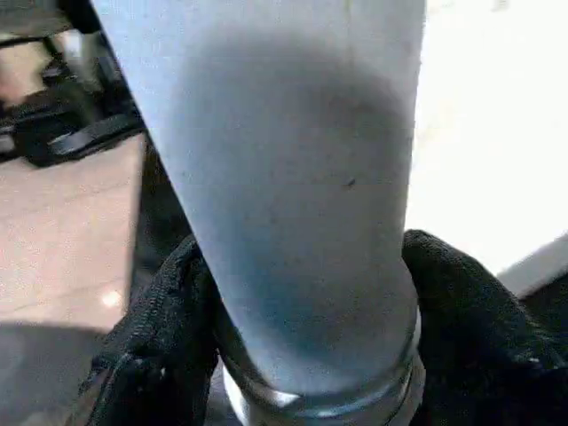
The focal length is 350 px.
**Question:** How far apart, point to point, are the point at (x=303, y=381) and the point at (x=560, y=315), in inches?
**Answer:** about 5.4 inches

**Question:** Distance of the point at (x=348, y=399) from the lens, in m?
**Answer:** about 0.077 metres

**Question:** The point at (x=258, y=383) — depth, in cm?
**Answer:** about 7.9 centimetres

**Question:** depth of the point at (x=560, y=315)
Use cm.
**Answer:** about 14.8 centimetres

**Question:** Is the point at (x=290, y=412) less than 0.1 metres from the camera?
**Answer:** yes

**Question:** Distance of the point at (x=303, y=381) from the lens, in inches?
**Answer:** about 2.9 inches

